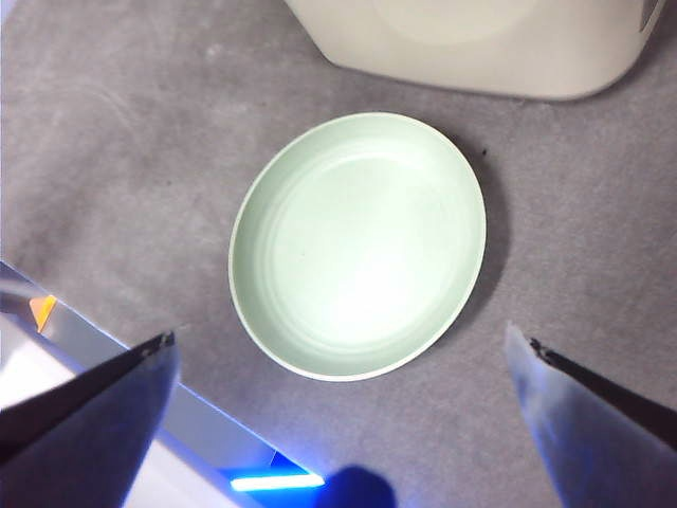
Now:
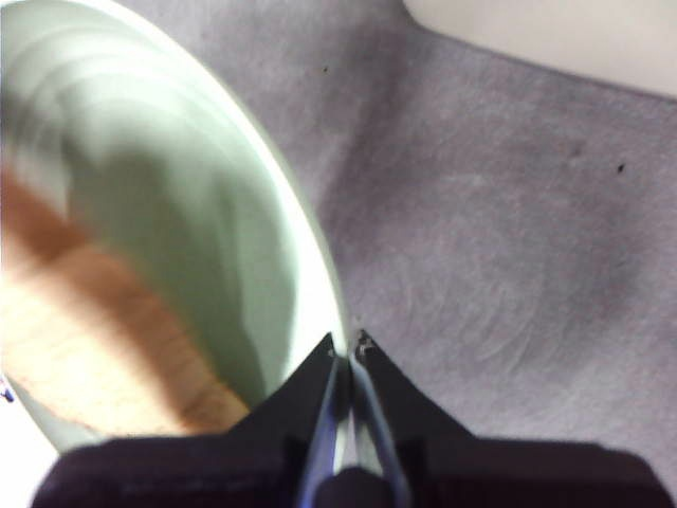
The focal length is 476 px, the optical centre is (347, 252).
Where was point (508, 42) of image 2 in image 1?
[388, 66]
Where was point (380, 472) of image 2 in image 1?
on the gripper
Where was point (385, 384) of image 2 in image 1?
on the gripper
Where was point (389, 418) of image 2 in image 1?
on the gripper
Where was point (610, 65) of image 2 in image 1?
[459, 75]
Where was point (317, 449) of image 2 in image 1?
on the gripper
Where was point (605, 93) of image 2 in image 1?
[465, 99]
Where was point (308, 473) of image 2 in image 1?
on the gripper
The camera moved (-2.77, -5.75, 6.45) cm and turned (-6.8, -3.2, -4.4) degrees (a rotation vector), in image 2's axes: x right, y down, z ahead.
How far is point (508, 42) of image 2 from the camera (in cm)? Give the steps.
Match in image 1: (388, 66)
Lens distortion: small
Without the rotation = (388, 66) rotated by (6.8, 3.2, 4.4) degrees = (435, 1)
Disparity in x = 435 - 508 = -73 px
Pixels from centre = 435 - 347 = 88 px
Depth = (focal length * move right - pixels from centre * move ahead) / disparity = (476 * (-2.77) - 88 * 6.45) / (-73) = (-1318.52 - 567.6) / (-73) = -1886.12 / (-73) = 25.8 cm
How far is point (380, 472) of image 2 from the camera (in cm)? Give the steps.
Match in image 1: it moves with the camera, so can't triangulate
Estimated depth: about 8.6 cm
